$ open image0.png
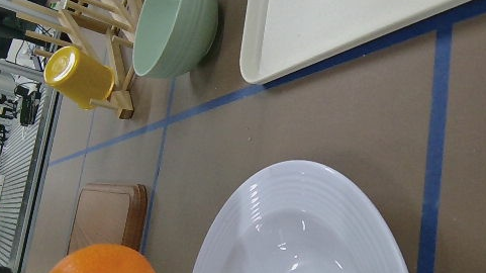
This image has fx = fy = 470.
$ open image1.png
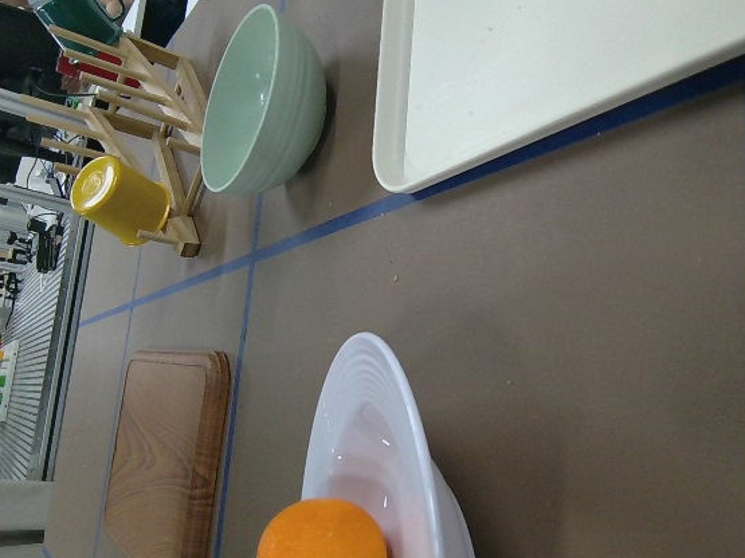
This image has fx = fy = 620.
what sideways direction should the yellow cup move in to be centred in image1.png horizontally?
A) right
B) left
A
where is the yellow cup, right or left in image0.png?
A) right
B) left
B
